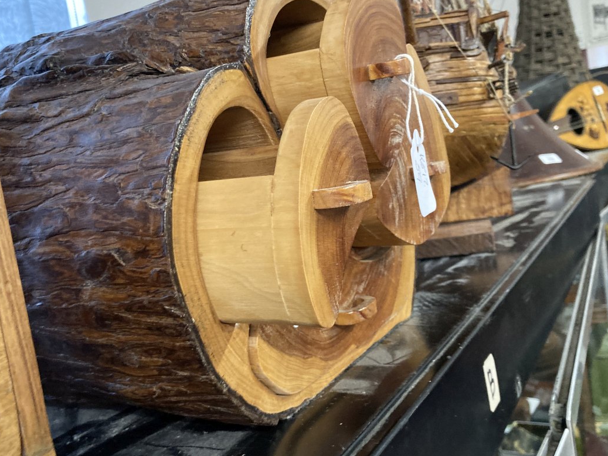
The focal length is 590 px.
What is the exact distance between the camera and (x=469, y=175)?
3.69 ft

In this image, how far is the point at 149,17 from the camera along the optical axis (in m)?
0.56

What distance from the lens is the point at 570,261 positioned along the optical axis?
4.09 ft

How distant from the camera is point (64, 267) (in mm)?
437

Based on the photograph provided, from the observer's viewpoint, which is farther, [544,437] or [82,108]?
[544,437]

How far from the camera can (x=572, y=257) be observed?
1.27 metres

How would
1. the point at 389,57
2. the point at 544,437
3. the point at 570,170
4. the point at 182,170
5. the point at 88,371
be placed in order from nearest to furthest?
1. the point at 182,170
2. the point at 88,371
3. the point at 389,57
4. the point at 544,437
5. the point at 570,170

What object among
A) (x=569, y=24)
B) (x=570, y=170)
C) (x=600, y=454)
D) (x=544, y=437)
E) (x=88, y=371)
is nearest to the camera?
(x=88, y=371)

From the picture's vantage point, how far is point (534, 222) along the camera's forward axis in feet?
4.16

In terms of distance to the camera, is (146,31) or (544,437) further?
(544,437)

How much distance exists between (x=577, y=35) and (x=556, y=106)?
863 millimetres

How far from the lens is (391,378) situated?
0.58 metres

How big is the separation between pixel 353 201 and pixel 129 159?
0.16 meters

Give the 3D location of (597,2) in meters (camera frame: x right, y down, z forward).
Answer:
(1.48, -1.14, 2.98)

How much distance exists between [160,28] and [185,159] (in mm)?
209

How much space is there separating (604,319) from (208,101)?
1.27 metres

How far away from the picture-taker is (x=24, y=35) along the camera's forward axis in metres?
0.92

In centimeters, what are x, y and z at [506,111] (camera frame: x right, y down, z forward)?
(37, -21, 108)

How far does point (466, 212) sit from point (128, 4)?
727 millimetres

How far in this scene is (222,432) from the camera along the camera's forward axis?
503mm

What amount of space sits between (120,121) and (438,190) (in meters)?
0.41

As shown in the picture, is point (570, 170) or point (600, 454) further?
point (570, 170)

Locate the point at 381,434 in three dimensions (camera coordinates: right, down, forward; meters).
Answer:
(0.06, 0.16, 0.47)
